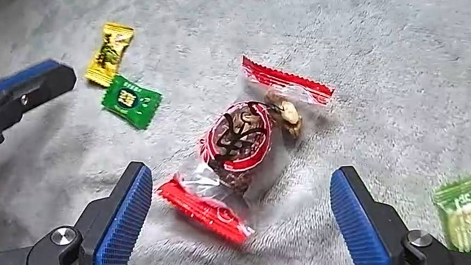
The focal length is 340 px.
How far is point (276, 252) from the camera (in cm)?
14.8
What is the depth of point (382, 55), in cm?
16.6
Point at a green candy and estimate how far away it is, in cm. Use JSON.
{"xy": [134, 101], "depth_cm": 21.5}
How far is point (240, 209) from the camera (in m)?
0.160
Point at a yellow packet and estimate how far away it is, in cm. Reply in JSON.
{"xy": [103, 65], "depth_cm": 24.2}
